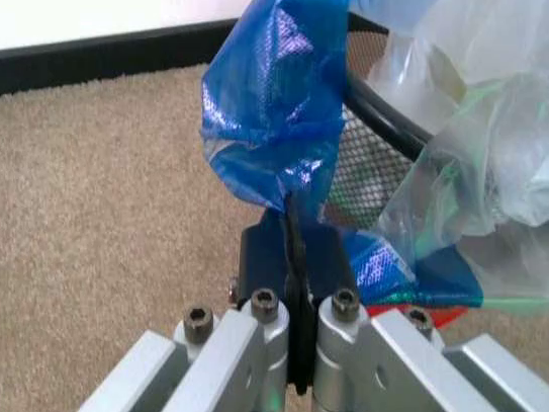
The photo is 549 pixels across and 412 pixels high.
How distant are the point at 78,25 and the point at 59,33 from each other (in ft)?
0.084

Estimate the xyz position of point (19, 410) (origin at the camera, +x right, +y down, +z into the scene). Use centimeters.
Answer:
(-24.8, 14.9, 30.0)

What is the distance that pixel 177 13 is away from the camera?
16.90 inches

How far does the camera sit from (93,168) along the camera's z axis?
1.359 ft

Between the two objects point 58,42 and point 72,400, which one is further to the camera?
point 58,42

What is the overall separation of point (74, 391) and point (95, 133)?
249mm

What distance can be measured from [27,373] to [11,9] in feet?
1.013

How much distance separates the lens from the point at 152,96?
1.540 feet

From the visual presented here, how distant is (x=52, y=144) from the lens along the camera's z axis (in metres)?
0.419

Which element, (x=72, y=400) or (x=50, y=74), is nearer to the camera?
(x=72, y=400)

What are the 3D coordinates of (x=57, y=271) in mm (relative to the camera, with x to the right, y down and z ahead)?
(-248, 56, 359)

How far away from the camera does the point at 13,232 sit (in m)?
0.371

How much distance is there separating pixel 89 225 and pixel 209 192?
0.149 metres

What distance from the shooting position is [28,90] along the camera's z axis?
43.5 centimetres

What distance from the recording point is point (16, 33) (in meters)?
0.387

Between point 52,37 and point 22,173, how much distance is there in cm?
13.4

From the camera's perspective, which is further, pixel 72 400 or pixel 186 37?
pixel 186 37

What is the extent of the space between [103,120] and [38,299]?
0.636 feet

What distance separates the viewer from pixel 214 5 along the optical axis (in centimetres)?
43.7

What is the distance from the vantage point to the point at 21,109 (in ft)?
1.422

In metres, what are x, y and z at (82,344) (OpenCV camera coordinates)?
(-0.203, 0.110, 0.333)
